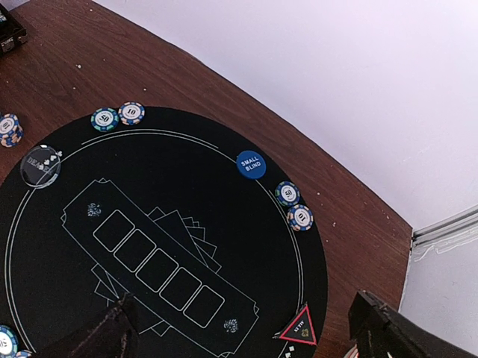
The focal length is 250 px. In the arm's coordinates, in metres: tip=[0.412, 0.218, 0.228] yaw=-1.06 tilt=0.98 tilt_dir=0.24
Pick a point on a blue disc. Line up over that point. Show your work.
Blue disc: at (249, 162)
Going straight down, the gripper lands at: (180, 307)
Offset right in the picture ≈ 0.088 m
Offset up in the picture ≈ 0.213 m
Picture right, in the arm's axes = (cos(yaw), sin(yaw)) = (cos(-1.06), sin(-1.06)) = (0.489, -0.872)
Picture up, in the arm's axes = (-sin(yaw), cos(yaw)) = (0.872, 0.489)
Move = offset right × picture right + offset up × picture up = 0.088 × (0.489, -0.872) + 0.213 × (0.872, 0.489) = (0.229, 0.027) m
Goal = tip + move = (0.412, 0.218) + (0.229, 0.027) = (0.641, 0.245) m
Length of the move = √(0.229² + 0.027²) = 0.231 m
Already lined up (within 0.02 m)? 0.231 ≥ 0.02, so no
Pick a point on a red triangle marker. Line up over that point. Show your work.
Red triangle marker: at (299, 330)
Going straight down, the gripper lands at: (180, 307)
Offset right in the picture ≈ 0.156 m
Offset up in the picture ≈ -0.032 m
Picture right, in the arm's axes = (cos(yaw), sin(yaw)) = (cos(-1.06), sin(-1.06)) = (0.489, -0.872)
Picture up, in the arm's axes = (-sin(yaw), cos(yaw)) = (0.872, 0.489)
Move = offset right × picture right + offset up × picture up = 0.156 × (0.489, -0.872) + (-0.032) × (0.872, 0.489) = (0.048, -0.152) m
Goal = tip + move = (0.412, 0.218) + (0.048, -0.152) = (0.460, 0.066) m
Length of the move = √(0.048² + (-0.152)²) = 0.159 m
Already lined up (within 0.02 m)? 0.159 ≥ 0.02, so no
